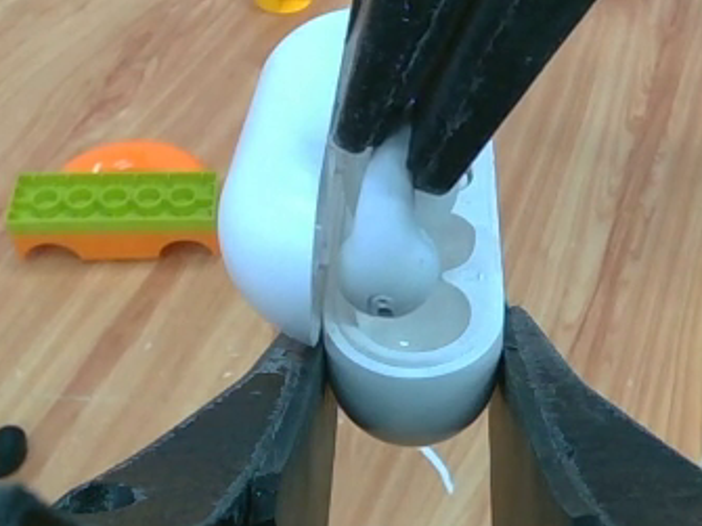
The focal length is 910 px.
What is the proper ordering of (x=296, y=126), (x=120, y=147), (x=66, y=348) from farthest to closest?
(x=120, y=147), (x=66, y=348), (x=296, y=126)

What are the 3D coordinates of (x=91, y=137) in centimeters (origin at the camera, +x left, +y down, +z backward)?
(14.3, -7.1, -51.4)

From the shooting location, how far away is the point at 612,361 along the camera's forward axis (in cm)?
42.0

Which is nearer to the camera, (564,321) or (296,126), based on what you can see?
(296,126)

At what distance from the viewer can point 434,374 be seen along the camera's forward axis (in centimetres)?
11.1

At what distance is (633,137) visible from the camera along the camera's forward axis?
51.7 cm

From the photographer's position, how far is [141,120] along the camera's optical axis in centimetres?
52.3

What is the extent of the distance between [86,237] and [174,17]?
0.673 ft

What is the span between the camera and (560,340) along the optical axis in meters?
0.43

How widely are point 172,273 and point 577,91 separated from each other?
26.6 cm

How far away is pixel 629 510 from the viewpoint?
72 mm

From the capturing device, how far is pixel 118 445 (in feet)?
1.30

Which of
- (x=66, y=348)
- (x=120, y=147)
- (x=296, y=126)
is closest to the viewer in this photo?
(x=296, y=126)

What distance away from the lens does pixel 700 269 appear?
1.496 feet

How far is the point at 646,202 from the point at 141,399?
0.28 metres

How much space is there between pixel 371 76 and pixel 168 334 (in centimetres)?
35.3

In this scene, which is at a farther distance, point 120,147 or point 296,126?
point 120,147

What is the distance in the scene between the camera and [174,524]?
6.8 cm

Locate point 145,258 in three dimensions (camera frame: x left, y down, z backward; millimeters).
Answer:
(100, -3, -458)

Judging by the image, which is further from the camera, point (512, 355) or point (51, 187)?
point (51, 187)

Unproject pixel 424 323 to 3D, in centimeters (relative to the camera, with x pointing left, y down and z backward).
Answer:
(-0.9, 0.8, -11.5)

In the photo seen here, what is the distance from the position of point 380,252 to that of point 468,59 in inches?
1.19
